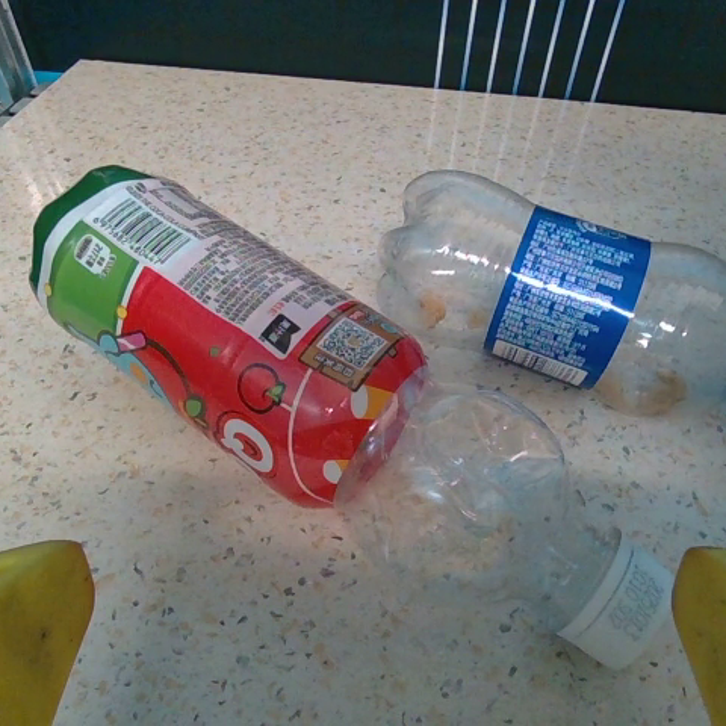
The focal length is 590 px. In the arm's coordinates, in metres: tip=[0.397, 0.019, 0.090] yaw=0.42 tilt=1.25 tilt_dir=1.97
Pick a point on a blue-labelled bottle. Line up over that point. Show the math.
Blue-labelled bottle: at (599, 295)
Spot straight below the gripper: (361, 713)
Offset right in the image ≈ 0.071 m
Offset up in the image ≈ 0.108 m
Image right, in the arm's axes = (cos(yaw), sin(yaw)) = (cos(0.42), sin(0.42)) = (0.913, 0.408)
Image up, in the arm's axes = (-sin(yaw), cos(yaw)) = (-0.408, 0.913)
Move = offset right × image right + offset up × image up = 0.071 × (0.913, 0.408) + 0.108 × (-0.408, 0.913) = (0.021, 0.128) m
New position = tip + move = (0.397, 0.019) + (0.021, 0.128) = (0.418, 0.147) m
Distance to move = √(0.021² + 0.128²) = 0.130 m
Lined up before the move (within 0.02 m)? 0.130 ≥ 0.02, so no
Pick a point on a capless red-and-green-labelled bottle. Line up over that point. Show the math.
Capless red-and-green-labelled bottle: at (229, 371)
Spot straight below the gripper: (361, 713)
Offset right in the image ≈ -0.039 m
Offset up in the image ≈ 0.067 m
Image right, in the arm's axes = (cos(yaw), sin(yaw)) = (cos(0.42), sin(0.42)) = (0.913, 0.408)
Image up, in the arm's axes = (-sin(yaw), cos(yaw)) = (-0.408, 0.913)
Move = offset right × image right + offset up × image up = -0.039 × (0.913, 0.408) + 0.067 × (-0.408, 0.913) = (-0.063, 0.045) m
New position = tip + move = (0.397, 0.019) + (-0.063, 0.045) = (0.334, 0.064) m
Distance to move = √((-0.063)² + 0.045²) = 0.077 m
Lined up before the move (within 0.02 m)? 0.077 ≥ 0.02, so no
